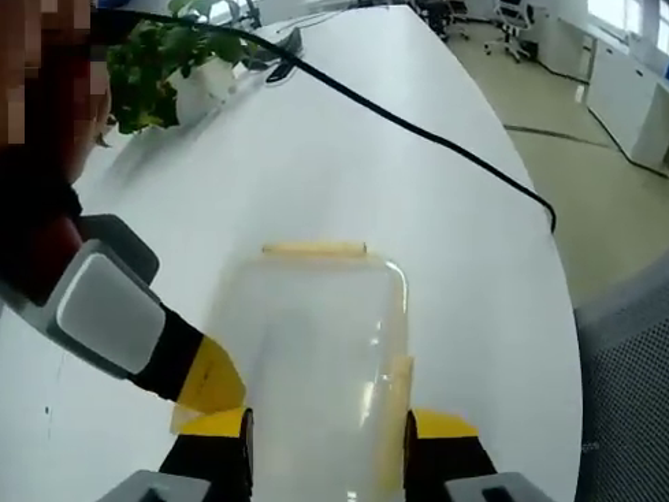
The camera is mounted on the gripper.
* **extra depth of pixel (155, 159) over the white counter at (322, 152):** 12.6 cm
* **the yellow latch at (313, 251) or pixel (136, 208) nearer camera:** the yellow latch at (313, 251)
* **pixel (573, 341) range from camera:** 15.7 cm
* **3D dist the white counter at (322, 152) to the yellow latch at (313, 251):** 14.6 cm
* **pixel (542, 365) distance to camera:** 15.5 cm
